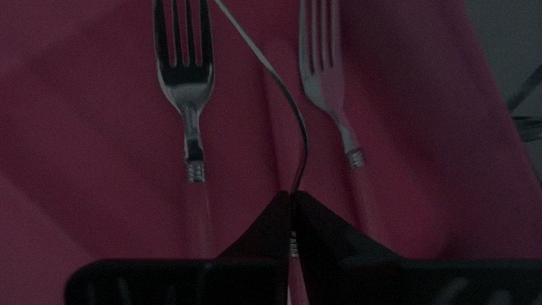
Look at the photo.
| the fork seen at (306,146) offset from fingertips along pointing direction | 5 centimetres. |
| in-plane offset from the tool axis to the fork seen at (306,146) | 1 centimetre right, 1 centimetre up. |
